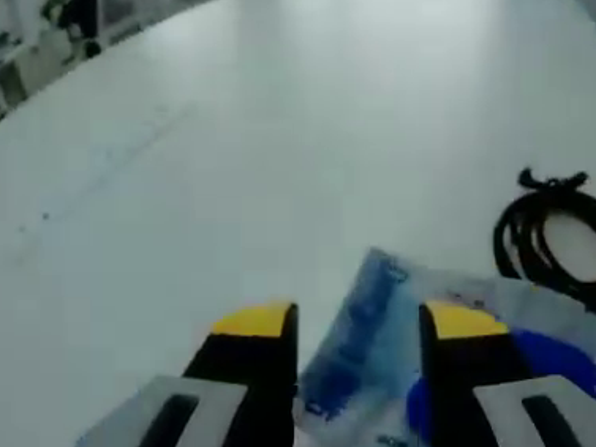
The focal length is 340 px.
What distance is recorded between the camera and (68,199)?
0.985 ft

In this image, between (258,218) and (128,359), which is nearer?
(128,359)

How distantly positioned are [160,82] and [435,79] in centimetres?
40.6

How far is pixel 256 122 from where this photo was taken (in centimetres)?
33.5

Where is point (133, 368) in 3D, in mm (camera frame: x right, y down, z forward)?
(-104, 94, 178)

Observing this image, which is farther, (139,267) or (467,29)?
(467,29)

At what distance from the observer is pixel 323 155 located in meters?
0.282

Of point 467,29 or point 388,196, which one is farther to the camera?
point 467,29

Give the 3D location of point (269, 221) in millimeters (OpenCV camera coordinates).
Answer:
(-20, -1, 241)

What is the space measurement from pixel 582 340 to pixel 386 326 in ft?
0.363

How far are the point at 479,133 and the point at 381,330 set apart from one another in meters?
0.218

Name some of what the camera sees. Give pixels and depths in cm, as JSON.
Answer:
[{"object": "blue-sponge packet", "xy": [562, 362], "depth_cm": 11.9}, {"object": "bench", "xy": [233, 155], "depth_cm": 30.2}]

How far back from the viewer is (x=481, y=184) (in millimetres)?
230

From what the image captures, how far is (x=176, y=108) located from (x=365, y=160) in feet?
0.861

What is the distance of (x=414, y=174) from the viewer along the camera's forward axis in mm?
249

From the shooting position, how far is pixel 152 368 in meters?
0.177

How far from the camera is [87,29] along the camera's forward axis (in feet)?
6.075

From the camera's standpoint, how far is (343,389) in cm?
14.2
